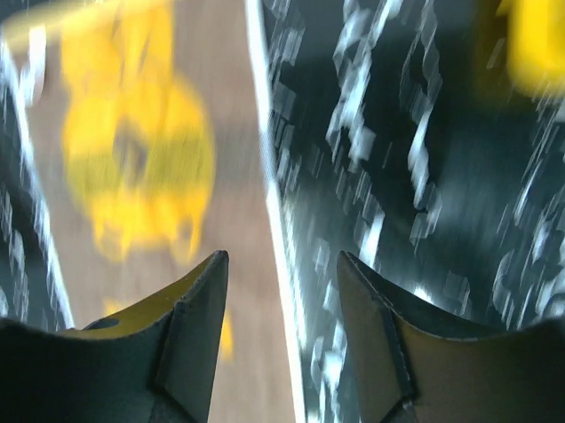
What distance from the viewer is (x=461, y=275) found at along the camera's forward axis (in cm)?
22.6

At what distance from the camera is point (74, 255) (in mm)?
342

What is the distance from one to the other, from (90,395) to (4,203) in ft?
1.331

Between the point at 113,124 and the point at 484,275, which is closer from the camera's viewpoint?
the point at 484,275

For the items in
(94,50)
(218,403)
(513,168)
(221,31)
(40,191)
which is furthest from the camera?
(40,191)

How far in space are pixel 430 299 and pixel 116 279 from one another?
0.275 meters

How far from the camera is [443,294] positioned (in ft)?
0.761

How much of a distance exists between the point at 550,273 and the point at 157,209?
0.942ft

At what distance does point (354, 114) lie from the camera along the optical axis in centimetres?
22.9

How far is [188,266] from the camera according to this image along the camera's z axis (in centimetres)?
29.8

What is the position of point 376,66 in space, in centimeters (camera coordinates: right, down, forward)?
(5.9, -9.2, 21.9)

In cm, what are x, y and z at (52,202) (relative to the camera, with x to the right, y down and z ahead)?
(-22.3, -0.9, 33.7)

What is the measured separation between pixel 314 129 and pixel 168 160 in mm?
123

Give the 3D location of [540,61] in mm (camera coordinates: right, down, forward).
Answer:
(109, -63, 144)

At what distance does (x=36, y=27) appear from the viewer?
302 millimetres

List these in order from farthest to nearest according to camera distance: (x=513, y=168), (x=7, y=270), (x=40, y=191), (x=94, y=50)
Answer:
1. (x=7, y=270)
2. (x=40, y=191)
3. (x=94, y=50)
4. (x=513, y=168)

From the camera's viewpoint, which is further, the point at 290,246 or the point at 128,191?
the point at 128,191

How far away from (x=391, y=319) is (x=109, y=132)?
29.5cm

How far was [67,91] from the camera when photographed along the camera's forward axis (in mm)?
305

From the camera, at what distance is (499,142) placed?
0.204m

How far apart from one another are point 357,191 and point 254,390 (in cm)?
19.6

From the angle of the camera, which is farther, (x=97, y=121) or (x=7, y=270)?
(x=7, y=270)

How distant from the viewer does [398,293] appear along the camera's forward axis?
96 mm
